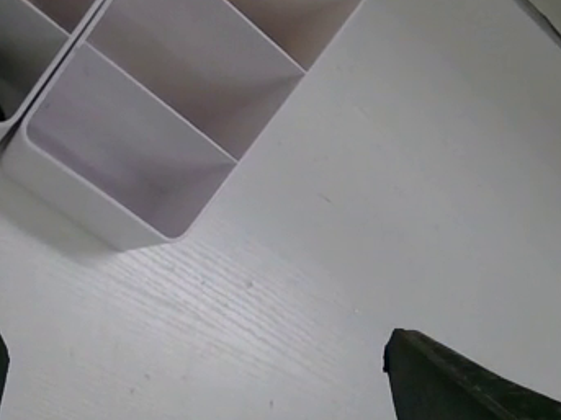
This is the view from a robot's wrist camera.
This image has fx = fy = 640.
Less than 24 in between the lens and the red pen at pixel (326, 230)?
I'd need a view that shows the red pen, and this one doesn't.
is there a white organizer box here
Yes
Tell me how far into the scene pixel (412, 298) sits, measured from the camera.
Roughly 19.5 in
